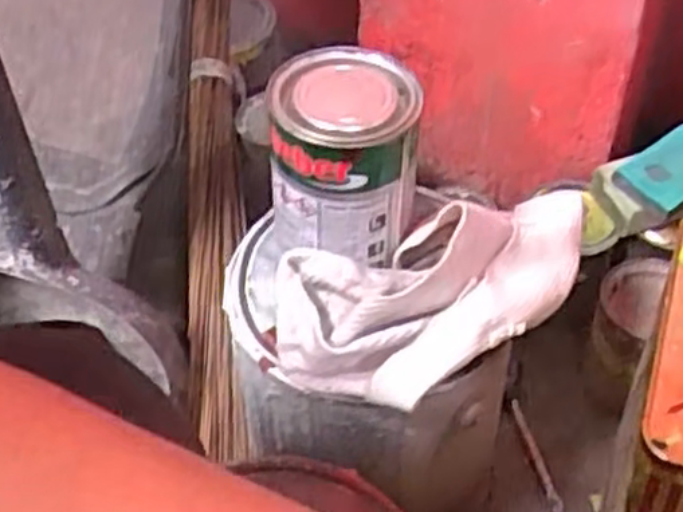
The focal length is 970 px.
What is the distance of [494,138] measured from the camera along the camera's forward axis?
0.703 metres

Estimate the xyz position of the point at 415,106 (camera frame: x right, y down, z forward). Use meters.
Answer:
(0.033, -0.067, 0.436)

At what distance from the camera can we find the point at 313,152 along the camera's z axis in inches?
16.99

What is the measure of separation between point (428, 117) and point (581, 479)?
27.6cm

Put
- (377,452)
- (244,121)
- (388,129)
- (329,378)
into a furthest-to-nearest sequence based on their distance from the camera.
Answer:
(244,121), (377,452), (329,378), (388,129)

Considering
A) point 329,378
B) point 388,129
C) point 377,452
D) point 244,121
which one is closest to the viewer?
point 388,129

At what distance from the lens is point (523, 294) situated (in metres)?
0.462

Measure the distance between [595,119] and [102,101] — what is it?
338mm

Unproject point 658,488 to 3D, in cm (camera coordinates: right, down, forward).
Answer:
(13.7, 10.0, 41.7)

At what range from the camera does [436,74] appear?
0.686m

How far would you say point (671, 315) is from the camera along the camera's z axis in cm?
45.1

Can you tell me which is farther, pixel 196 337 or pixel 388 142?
pixel 196 337

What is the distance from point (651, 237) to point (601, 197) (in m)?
0.043

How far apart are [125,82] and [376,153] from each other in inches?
11.39

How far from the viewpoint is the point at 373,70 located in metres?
0.454

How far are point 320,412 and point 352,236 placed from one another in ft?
0.316

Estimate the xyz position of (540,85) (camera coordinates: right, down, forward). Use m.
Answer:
(0.134, -0.115, 0.654)

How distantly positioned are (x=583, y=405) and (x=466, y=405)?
191mm

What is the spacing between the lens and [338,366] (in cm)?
47.8

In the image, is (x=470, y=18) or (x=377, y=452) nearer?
(x=377, y=452)

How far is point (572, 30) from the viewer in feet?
2.013

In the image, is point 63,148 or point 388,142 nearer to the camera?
point 388,142

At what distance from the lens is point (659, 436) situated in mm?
413
